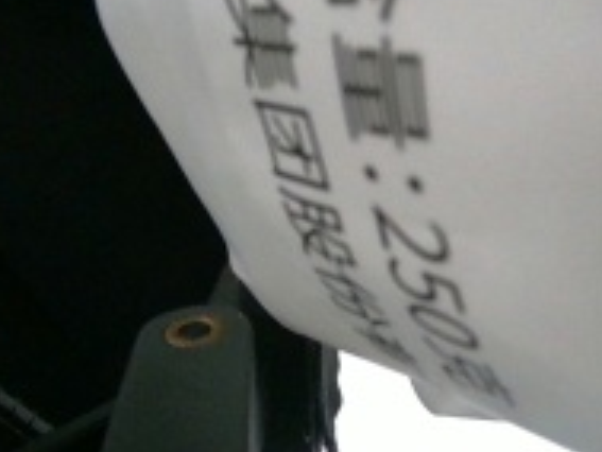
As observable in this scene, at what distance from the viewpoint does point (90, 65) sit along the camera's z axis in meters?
0.967

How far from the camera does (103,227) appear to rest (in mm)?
1044

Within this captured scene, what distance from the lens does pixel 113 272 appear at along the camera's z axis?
1.069 metres

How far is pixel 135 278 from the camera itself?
3.523ft

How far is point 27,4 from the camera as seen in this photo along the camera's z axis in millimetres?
934

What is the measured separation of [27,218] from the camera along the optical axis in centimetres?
103.4
